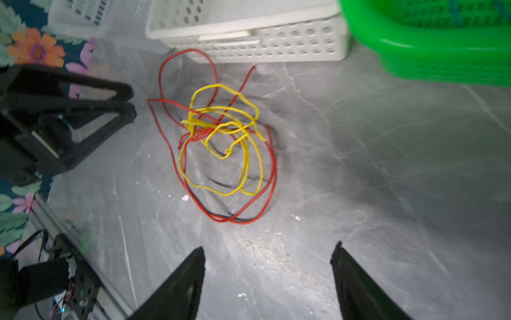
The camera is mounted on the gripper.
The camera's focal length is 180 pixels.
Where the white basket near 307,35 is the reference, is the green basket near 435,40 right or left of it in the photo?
right
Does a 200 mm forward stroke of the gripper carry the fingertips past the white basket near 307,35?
yes
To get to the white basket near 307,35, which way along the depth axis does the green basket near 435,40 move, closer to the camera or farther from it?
farther
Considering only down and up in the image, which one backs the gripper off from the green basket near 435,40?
down
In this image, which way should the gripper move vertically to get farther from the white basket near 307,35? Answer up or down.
down
